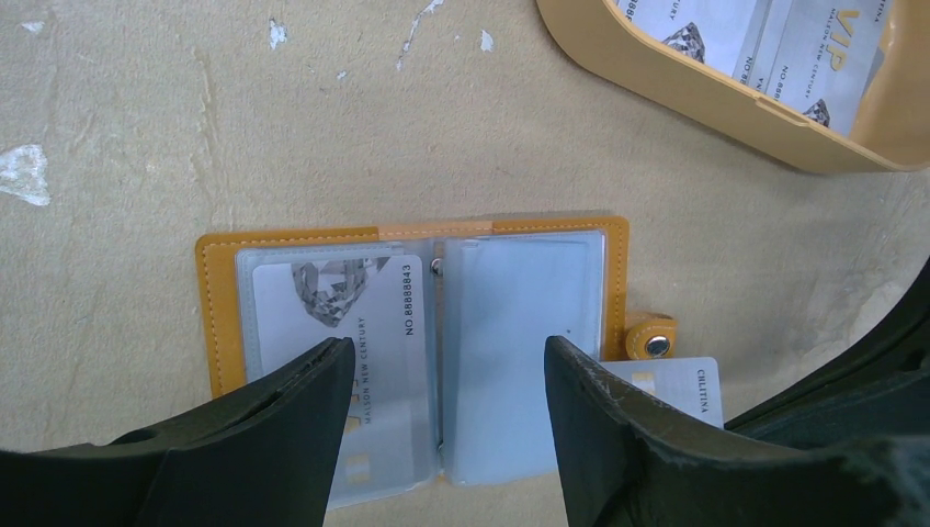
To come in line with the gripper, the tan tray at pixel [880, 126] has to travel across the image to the left.
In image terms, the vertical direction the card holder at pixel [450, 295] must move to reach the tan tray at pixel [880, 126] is up.
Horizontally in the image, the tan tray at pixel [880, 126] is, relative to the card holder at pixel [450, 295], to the right.
